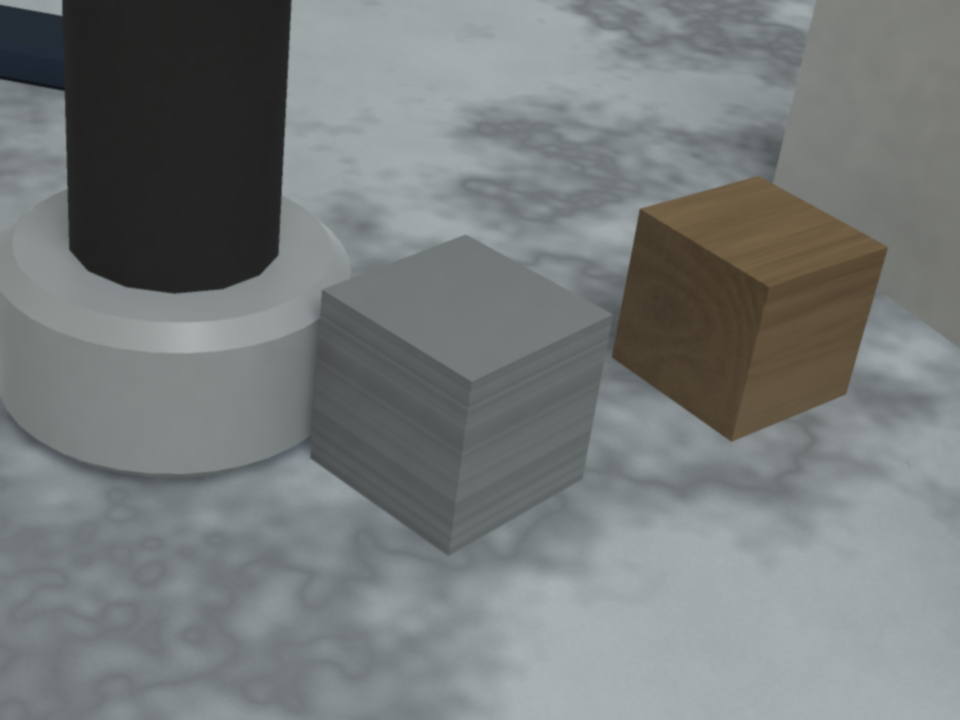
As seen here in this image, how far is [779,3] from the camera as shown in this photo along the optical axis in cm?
58.9

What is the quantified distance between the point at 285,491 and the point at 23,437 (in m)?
0.053

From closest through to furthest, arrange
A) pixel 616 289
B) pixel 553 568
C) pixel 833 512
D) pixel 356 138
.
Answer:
1. pixel 553 568
2. pixel 833 512
3. pixel 616 289
4. pixel 356 138

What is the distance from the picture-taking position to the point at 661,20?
557 millimetres

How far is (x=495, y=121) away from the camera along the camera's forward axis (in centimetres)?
46.3

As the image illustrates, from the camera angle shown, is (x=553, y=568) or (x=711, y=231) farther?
(x=711, y=231)

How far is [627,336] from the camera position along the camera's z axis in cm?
34.9

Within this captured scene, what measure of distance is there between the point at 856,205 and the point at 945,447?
8.5 centimetres

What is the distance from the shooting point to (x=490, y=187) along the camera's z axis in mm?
424

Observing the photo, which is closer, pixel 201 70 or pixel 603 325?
pixel 201 70

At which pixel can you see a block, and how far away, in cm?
(456, 389), 27.1 cm

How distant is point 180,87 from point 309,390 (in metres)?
0.066

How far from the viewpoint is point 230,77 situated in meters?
0.270

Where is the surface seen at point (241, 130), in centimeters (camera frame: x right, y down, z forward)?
(-4.3, -4.1, 27.7)

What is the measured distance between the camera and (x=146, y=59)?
0.265 metres

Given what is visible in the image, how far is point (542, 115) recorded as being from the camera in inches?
18.53

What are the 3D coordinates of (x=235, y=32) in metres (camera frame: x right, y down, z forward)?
(-0.042, -0.056, 0.266)

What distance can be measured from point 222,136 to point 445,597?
3.59 inches
